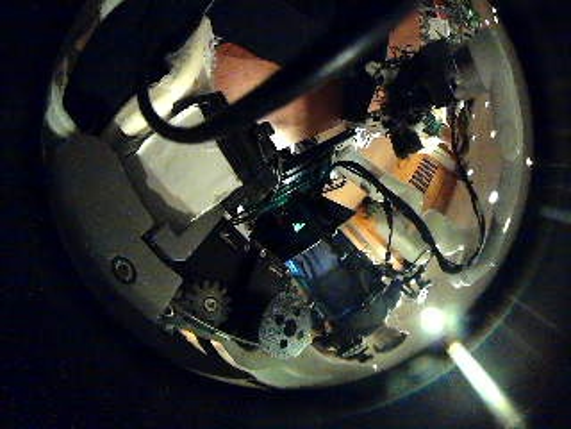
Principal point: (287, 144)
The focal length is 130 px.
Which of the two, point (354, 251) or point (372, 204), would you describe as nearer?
point (354, 251)

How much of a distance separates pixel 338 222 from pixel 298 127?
34.5 cm

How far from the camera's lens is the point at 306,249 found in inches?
12.95

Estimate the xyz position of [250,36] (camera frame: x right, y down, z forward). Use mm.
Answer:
(-43, -126, 128)

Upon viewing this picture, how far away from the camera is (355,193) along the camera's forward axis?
3.226 m

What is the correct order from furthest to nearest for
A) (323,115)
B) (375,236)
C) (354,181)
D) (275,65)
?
(375,236)
(354,181)
(323,115)
(275,65)

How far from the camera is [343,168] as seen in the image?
1.496 feet

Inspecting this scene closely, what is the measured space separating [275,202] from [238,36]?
43.2 centimetres

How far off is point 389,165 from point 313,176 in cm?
452.9

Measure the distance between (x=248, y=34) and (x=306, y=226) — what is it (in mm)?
531

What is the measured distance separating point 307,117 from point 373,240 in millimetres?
5073

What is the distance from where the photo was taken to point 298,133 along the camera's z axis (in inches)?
10.15

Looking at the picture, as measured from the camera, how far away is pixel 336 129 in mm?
1573

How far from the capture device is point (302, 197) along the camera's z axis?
48.6 cm

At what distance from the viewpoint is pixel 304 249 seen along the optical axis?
1.091ft

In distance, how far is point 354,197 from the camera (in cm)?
328.8

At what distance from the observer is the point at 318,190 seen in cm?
52.0

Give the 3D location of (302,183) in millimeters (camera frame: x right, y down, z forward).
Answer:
(50, 128, 438)

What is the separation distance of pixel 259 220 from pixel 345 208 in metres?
0.310

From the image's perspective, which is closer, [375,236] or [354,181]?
[354,181]

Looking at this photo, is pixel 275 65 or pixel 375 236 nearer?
pixel 275 65

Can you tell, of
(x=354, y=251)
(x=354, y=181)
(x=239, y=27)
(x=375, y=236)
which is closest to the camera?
(x=239, y=27)

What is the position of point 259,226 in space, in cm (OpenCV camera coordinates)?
(-10.1, 29.5, 43.9)
